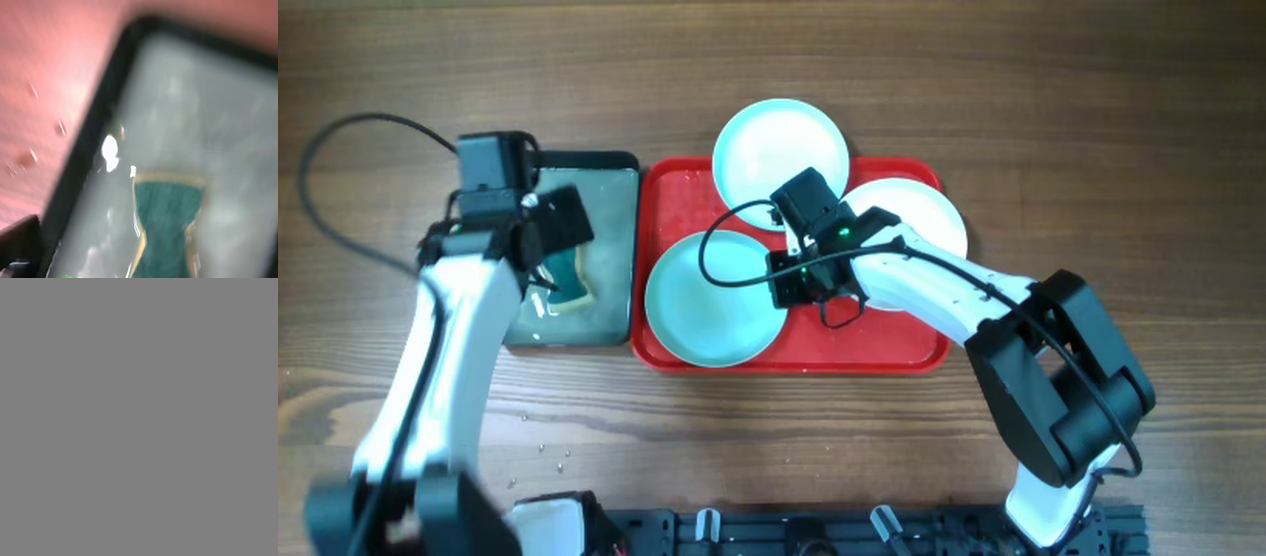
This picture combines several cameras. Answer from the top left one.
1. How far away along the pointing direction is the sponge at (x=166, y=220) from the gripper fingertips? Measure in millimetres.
92
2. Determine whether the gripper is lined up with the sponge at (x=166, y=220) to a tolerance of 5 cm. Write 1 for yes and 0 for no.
0
